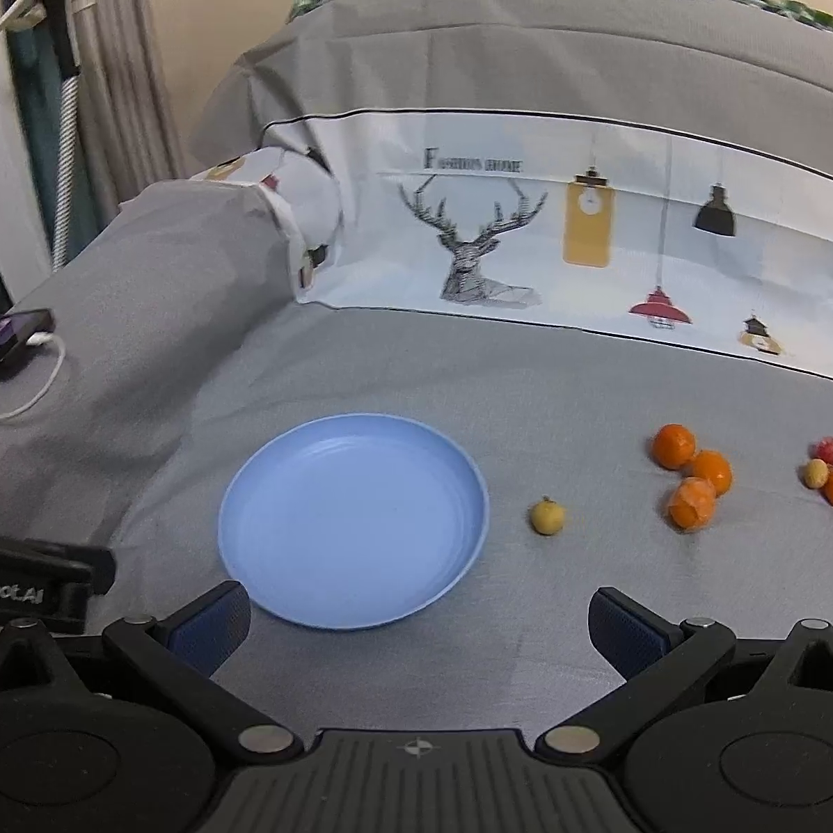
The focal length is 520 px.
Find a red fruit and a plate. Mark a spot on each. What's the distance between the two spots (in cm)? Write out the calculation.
Red fruit: pixel (829, 450), depth ≈ 38.9 cm
Plate: pixel (354, 520), depth ≈ 39.0 cm
Offset in the image plane ≈ 44.9 cm
Depth offset = 39.0 − 38.9 = 0.1 cm
Straight-line distance = √(offset in the image plane² + depth offset²) = √(44.9² + 0.1²) = 44.9 cm
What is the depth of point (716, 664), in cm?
7.2
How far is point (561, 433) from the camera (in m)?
0.450
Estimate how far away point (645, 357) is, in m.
0.524
